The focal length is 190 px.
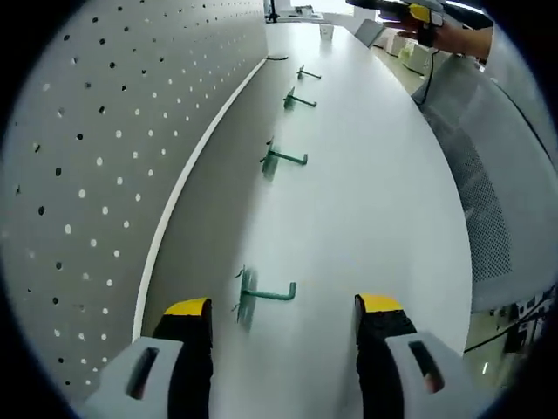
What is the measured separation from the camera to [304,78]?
0.293 m

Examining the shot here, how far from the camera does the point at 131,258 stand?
4.65 inches

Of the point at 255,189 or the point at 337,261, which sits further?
the point at 255,189

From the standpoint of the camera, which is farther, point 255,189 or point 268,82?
point 268,82

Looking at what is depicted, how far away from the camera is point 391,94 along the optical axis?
27.1 centimetres

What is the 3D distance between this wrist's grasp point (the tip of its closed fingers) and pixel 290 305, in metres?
0.024

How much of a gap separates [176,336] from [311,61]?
1.776 ft

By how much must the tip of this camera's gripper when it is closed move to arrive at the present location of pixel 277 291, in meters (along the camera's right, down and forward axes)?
(-0.001, 0.011, 0.012)

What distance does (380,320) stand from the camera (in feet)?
0.231

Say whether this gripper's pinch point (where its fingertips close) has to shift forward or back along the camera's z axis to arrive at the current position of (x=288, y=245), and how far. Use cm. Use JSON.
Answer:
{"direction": "forward", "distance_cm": 2.8}

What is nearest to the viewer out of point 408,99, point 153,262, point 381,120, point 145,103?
point 145,103

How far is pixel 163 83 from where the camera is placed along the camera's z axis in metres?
0.113

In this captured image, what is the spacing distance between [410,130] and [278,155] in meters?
0.220

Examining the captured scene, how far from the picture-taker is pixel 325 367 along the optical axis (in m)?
0.106

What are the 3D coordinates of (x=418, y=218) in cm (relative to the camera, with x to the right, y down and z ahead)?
(14.4, 0.6, 15.7)

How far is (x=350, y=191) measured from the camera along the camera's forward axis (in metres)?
0.173

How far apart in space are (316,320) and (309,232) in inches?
2.93

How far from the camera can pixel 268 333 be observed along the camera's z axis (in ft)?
0.400

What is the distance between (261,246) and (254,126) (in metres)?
0.160

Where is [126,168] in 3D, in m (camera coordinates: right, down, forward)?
(-0.123, -0.035, 0.105)

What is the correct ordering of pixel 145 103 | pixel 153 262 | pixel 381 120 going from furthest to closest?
pixel 381 120 → pixel 153 262 → pixel 145 103

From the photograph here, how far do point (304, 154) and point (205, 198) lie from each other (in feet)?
0.382

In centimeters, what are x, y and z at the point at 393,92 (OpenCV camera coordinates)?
(23.8, -25.5, 27.6)

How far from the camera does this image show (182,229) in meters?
0.162

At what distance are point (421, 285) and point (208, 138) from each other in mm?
299

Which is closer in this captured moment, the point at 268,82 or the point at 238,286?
the point at 238,286

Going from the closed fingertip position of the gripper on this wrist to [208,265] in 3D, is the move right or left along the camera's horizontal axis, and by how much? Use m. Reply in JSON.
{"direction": "left", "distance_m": 0.061}
